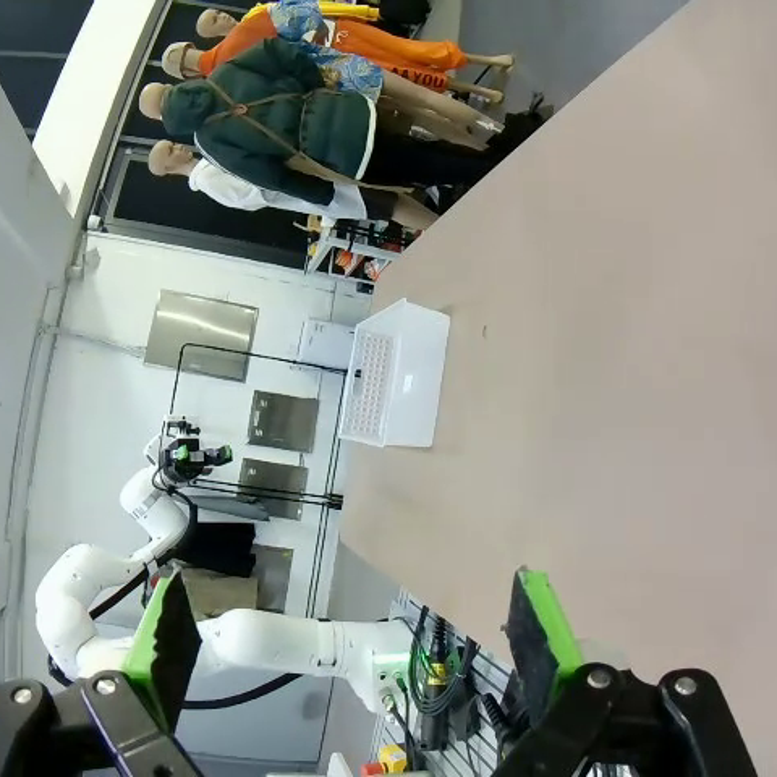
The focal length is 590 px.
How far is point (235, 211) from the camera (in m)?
4.369
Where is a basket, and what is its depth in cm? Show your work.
Position in the image: (399, 377)
Endpoints: (385, 446), (406, 302)
Span in the image = sqrt((406 - 385)^2 + (446 - 302)^2) = 146 px
Actual span: about 19.8 cm
Depth = focal length * actual span / span in the image = 590 * 19.8 / 146 = 80.0 cm
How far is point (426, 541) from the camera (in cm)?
78.0
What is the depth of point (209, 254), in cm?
431.9
